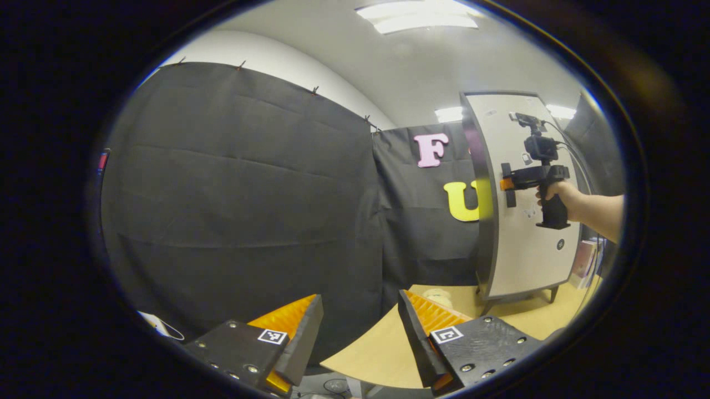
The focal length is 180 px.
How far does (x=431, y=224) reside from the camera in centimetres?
122.9

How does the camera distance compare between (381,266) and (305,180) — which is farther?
(381,266)

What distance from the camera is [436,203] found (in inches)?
49.93

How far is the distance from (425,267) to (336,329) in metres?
0.811

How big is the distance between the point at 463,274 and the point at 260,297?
1297 millimetres

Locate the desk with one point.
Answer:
[388,349]

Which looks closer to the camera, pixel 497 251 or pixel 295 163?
pixel 497 251

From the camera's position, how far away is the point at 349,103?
6.707ft

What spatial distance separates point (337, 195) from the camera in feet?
3.552

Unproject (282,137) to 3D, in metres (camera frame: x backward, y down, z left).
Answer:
(-0.809, -0.383, 0.374)

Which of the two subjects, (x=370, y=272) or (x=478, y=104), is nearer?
(x=478, y=104)

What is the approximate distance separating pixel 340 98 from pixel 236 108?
1677mm

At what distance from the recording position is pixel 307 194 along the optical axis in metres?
0.907

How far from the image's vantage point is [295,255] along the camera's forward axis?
795 millimetres

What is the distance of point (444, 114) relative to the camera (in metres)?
2.790

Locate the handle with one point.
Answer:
(510, 199)

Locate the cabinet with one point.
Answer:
(526, 221)

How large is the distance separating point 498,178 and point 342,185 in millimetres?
889

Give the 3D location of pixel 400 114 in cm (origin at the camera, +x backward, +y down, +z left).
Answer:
(-311.6, -202.4, -92.8)

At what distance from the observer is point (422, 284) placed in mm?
1176
